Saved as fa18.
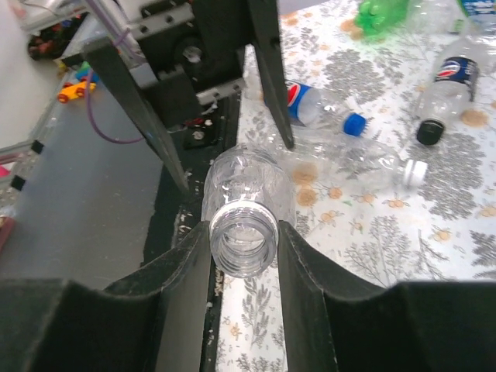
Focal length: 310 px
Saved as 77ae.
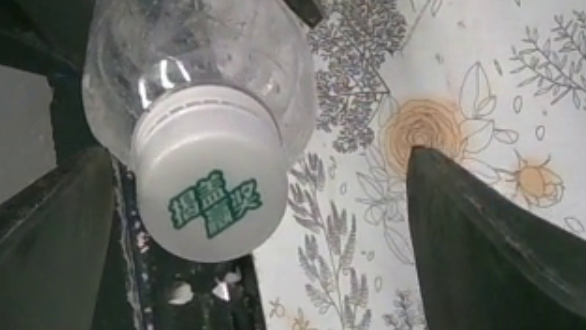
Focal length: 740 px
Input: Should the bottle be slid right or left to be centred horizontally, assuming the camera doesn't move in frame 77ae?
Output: Right
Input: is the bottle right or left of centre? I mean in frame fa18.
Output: Right
